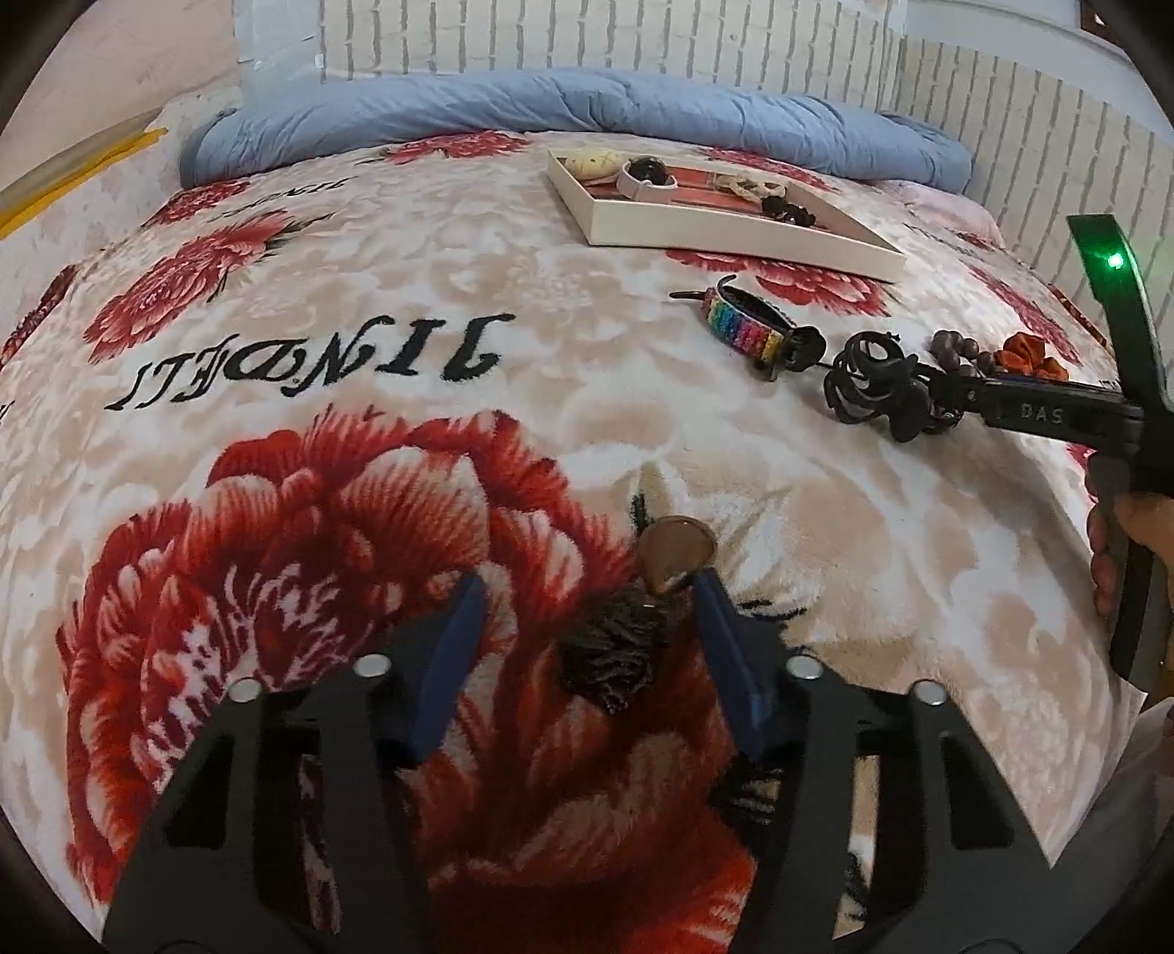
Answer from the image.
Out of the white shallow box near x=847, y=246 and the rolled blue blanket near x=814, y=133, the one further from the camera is the rolled blue blanket.
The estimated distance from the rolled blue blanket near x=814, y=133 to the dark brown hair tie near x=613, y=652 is 113.7 centimetres.
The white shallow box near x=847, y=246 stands 4.8 centimetres high.
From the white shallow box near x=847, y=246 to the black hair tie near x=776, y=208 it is 13.6 centimetres.
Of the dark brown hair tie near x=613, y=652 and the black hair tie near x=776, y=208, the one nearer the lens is the dark brown hair tie.
